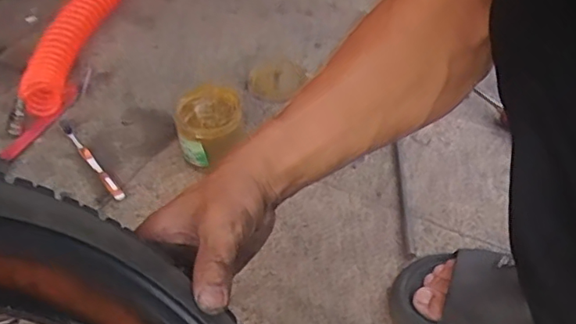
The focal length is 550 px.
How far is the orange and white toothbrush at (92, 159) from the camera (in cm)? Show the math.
Edge pixels: (60, 124), (122, 200)
Physical span across the line of sight ≈ 12.7 cm
Apparent span = √((122 - 60)² + (200 - 124)²) = 98 px
Distance = focal length × physical span / apparent span = 550 × 12.7 / 98 = 71.3 cm
